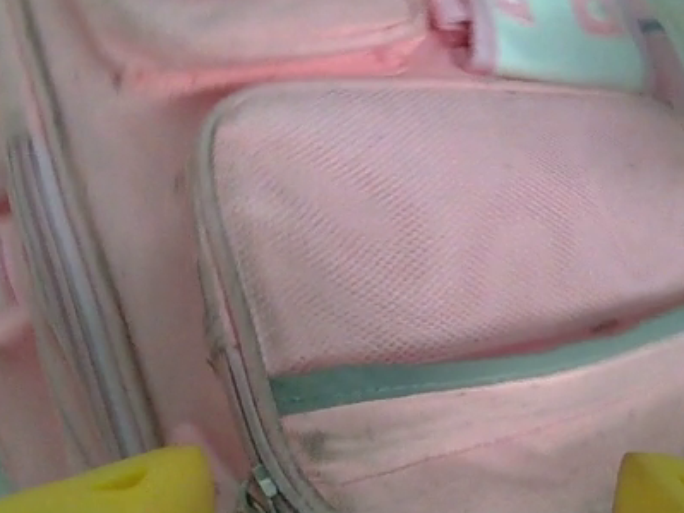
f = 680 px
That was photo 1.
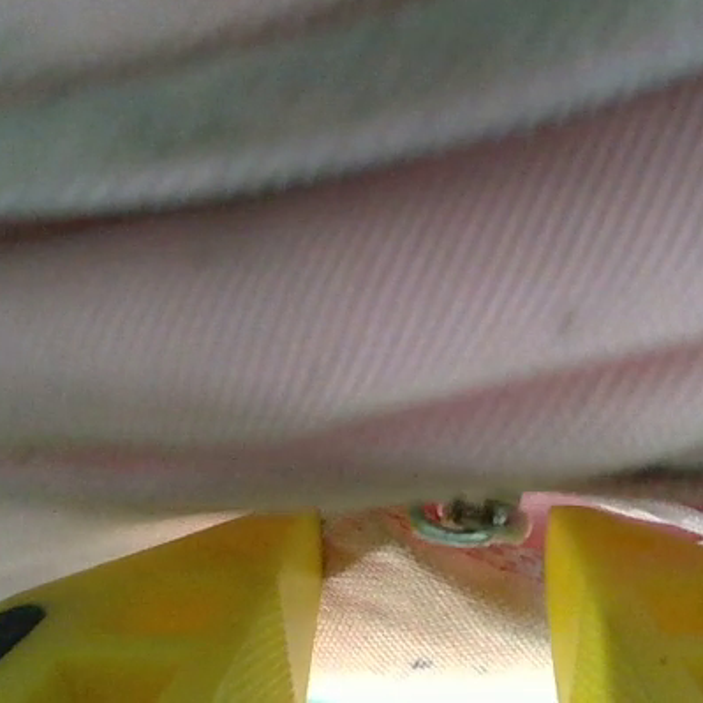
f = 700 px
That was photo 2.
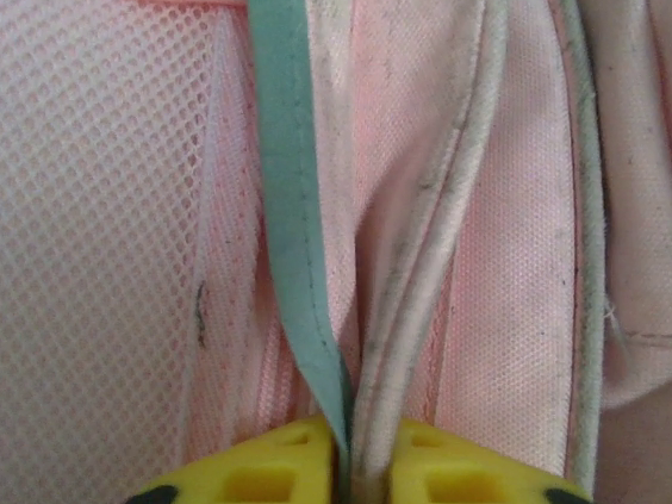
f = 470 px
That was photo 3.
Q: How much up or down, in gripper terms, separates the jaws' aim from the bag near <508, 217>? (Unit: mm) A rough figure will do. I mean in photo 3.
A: A correction of 43 millimeters up.
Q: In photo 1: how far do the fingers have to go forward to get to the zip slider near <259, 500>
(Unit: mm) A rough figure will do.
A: I'd say 38 millimeters.
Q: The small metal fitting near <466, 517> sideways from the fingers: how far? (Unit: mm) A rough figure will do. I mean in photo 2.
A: That's 4 millimeters to the right.
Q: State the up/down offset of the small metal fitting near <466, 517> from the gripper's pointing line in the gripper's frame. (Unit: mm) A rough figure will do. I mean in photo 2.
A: Estimate: 7 millimeters up.
